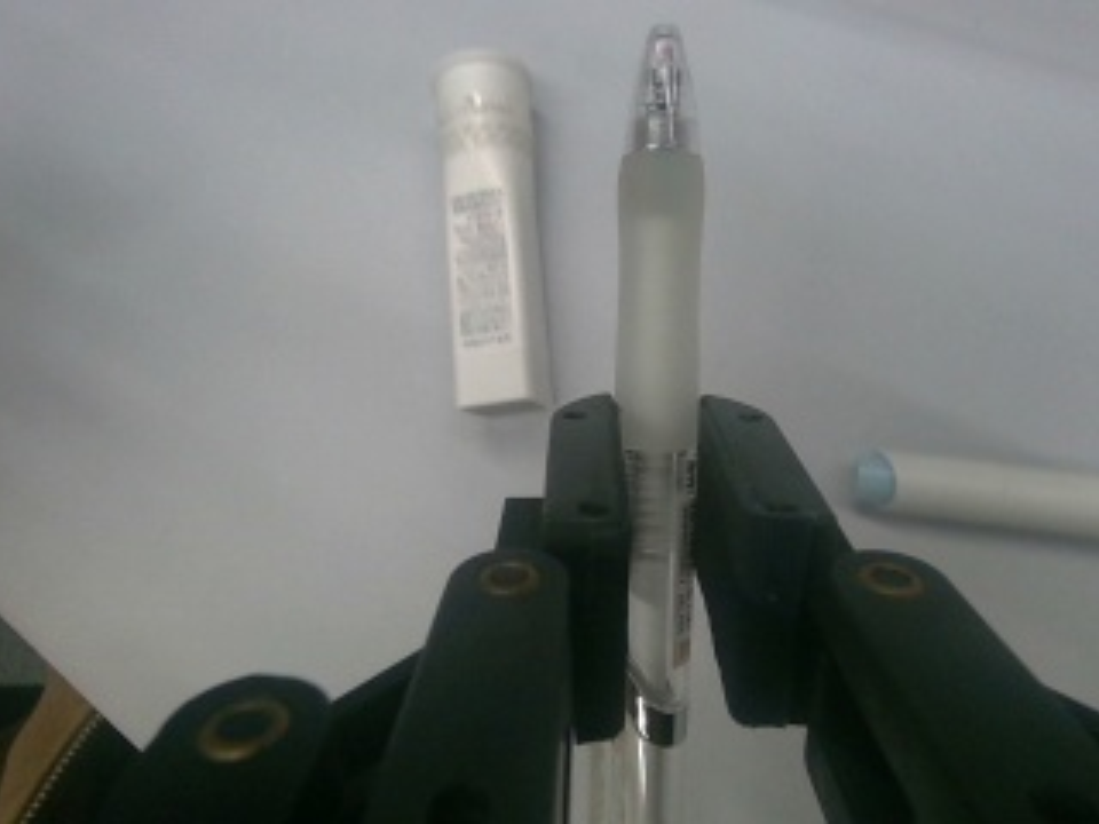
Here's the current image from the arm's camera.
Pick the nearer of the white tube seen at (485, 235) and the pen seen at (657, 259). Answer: The pen
